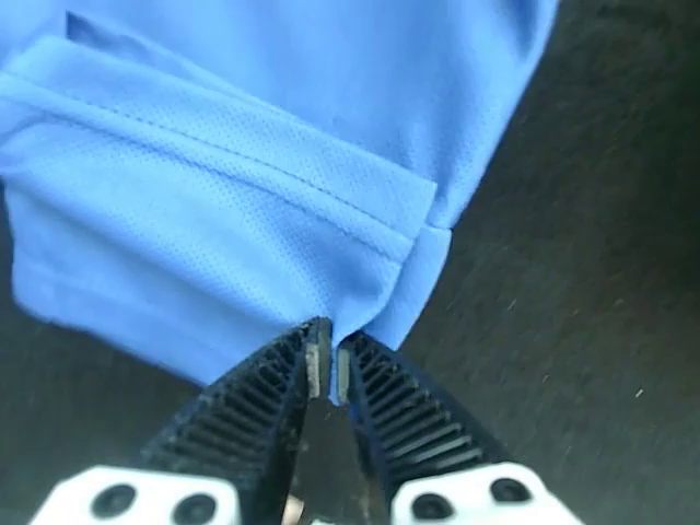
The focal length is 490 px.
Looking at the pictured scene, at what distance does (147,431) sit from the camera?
0.664 ft

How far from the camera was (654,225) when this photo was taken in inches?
6.27

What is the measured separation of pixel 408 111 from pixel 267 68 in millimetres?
42

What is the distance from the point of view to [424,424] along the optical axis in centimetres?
9.3

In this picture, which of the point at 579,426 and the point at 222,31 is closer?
the point at 222,31

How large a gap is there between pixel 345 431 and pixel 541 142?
131 mm

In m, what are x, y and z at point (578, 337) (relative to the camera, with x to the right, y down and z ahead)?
(0.077, 0.027, 0.178)

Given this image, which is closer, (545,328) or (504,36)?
(504,36)

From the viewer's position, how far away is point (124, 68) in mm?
138

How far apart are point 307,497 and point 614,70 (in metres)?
0.20

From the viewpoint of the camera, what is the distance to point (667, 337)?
6.98 inches

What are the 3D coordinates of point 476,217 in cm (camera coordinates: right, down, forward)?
(3.7, -1.5, 15.9)

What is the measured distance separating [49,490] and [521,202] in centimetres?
23.3

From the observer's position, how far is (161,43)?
138mm

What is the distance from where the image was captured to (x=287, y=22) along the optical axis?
0.445ft

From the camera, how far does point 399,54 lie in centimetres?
13.5

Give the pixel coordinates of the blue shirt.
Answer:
[219,241]

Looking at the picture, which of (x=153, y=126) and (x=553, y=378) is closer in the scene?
(x=153, y=126)
